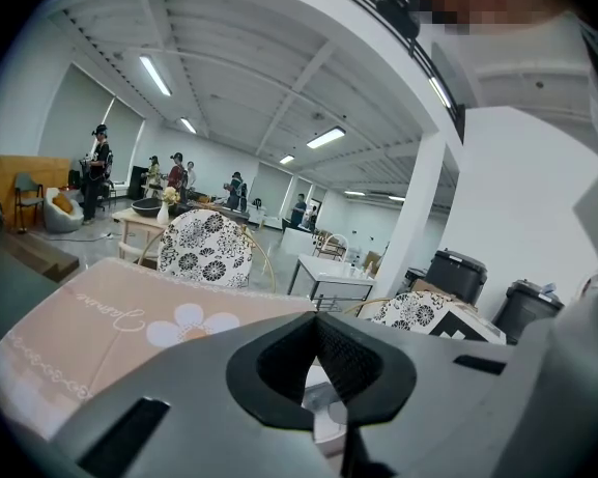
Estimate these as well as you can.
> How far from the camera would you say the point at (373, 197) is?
Roughly 4135 millimetres.
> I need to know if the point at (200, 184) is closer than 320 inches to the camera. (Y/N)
Y.
